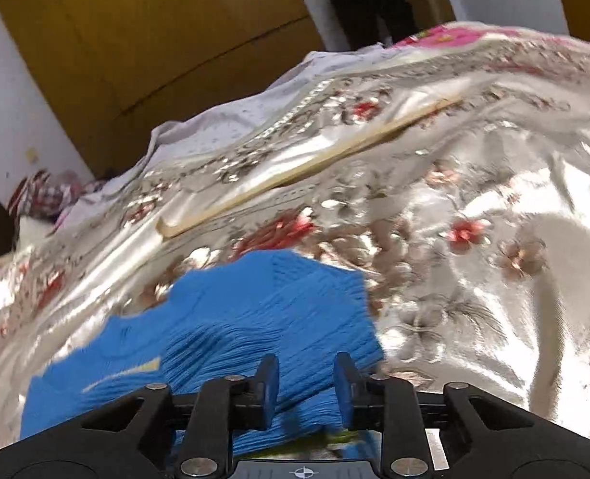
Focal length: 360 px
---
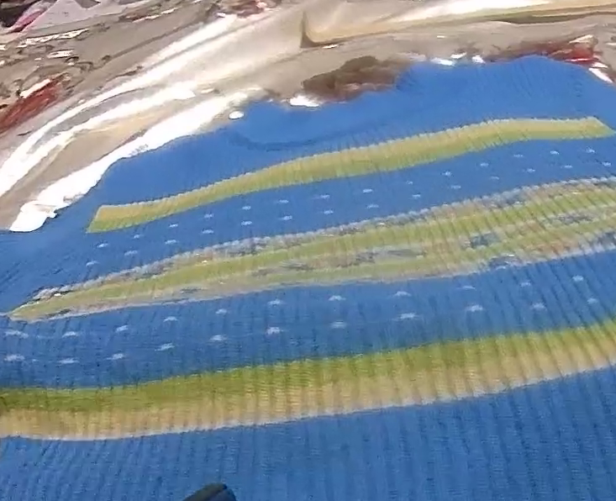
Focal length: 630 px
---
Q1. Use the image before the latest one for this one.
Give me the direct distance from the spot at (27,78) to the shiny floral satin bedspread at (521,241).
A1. 259.7 centimetres.

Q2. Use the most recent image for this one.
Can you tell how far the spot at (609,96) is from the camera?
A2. 34.4 centimetres.

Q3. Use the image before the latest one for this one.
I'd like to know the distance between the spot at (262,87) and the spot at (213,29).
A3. 46.8 centimetres.

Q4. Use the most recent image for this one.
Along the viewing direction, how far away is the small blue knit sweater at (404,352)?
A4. 21.2 centimetres.

